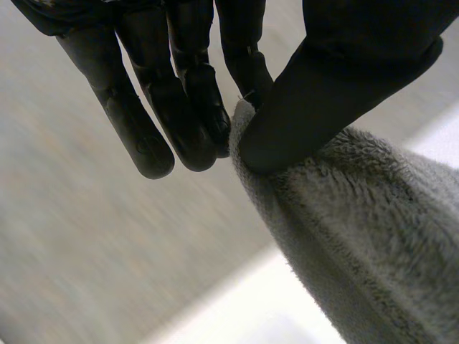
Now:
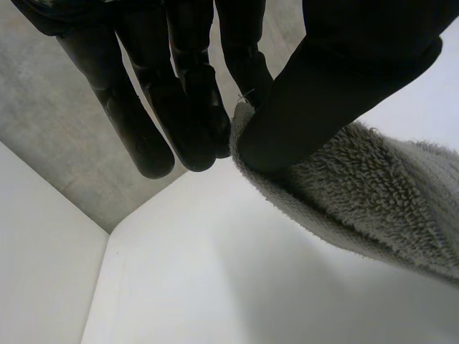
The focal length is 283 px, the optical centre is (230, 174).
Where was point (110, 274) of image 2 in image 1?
out of view
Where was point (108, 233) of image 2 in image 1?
out of view
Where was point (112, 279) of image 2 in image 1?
out of view
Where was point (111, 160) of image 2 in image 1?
[84, 313]
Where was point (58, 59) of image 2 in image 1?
[47, 211]
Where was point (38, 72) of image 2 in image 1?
[24, 224]
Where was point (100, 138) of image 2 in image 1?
[76, 289]
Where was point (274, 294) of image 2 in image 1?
out of view
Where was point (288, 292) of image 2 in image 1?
out of view
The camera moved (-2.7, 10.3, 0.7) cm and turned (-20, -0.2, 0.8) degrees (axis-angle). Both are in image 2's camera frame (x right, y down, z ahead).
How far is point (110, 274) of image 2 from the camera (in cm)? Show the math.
Same point in image 1: out of view, so can't triangulate
Depth ≈ 49.6 cm
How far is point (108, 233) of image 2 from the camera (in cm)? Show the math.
Same point in image 1: out of view, so can't triangulate
Depth ≈ 64.1 cm
